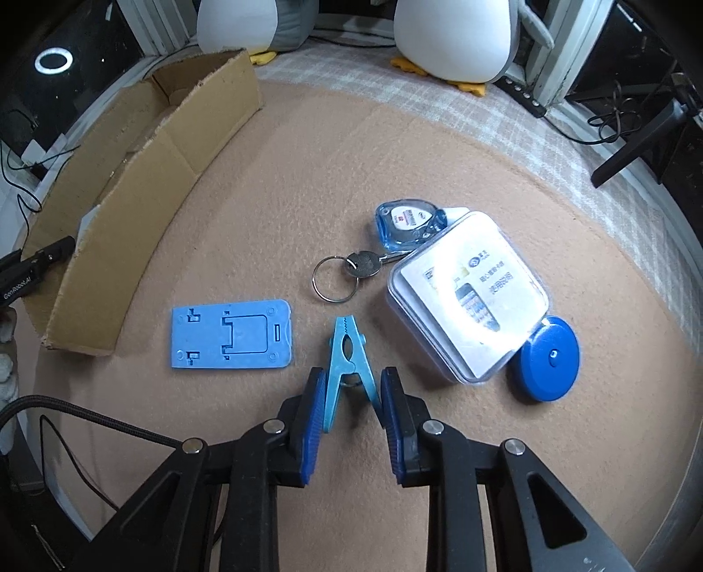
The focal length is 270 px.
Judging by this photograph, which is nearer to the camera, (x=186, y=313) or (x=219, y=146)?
(x=186, y=313)

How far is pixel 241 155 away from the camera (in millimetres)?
175

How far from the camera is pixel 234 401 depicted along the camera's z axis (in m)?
0.135

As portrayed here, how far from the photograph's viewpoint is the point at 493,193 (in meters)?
0.161

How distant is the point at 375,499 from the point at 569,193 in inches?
10.67

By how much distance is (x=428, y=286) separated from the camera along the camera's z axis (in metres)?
0.122

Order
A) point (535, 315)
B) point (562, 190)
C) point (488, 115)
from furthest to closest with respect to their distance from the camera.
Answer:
point (488, 115) > point (562, 190) > point (535, 315)

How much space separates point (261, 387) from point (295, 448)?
73 mm

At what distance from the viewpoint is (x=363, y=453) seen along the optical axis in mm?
128

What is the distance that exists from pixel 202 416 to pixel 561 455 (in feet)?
0.755

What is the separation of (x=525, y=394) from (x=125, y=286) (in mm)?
265

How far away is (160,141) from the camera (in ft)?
0.368

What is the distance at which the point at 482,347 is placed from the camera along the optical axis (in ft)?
0.375

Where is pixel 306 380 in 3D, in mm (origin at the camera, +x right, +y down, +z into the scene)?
(-25, 39, 137)

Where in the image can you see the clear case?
(468, 295)

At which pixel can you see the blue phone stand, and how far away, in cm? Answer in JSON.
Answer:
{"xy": [231, 335], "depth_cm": 13.8}

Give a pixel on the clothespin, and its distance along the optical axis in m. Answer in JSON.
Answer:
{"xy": [349, 357], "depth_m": 0.132}

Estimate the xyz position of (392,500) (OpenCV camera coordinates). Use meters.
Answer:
(0.021, 0.107, 0.120)

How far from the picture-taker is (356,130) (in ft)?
0.580

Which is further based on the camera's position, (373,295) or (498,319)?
(373,295)
